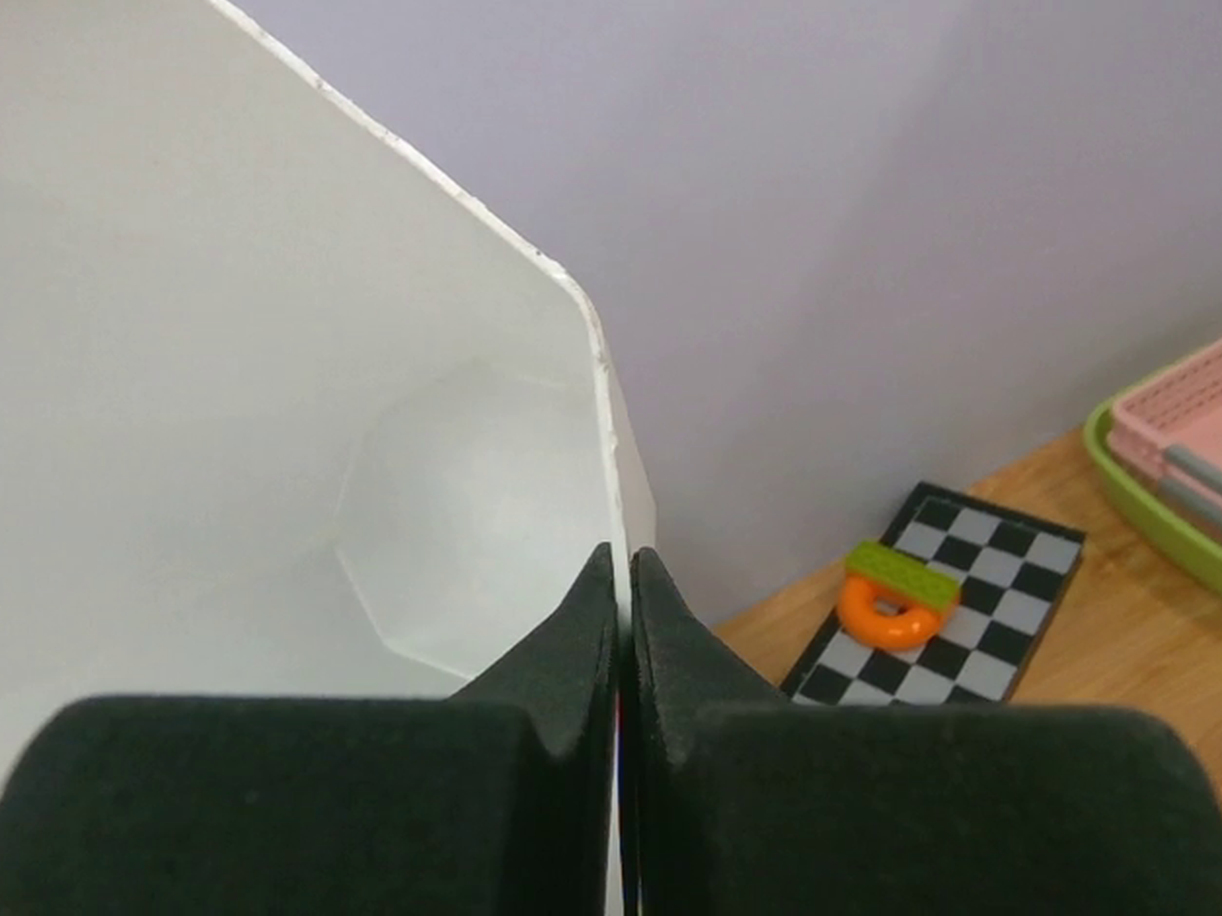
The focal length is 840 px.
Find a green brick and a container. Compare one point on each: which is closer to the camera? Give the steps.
Green brick: pixel (878, 564), depth ≈ 74.4 cm
Container: pixel (41, 271), depth ≈ 19.2 cm
Depths: 19.2 < 74.4
Closer to the camera: container
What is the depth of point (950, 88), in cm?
60.5
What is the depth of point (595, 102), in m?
0.51
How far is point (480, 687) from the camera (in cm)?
8.5
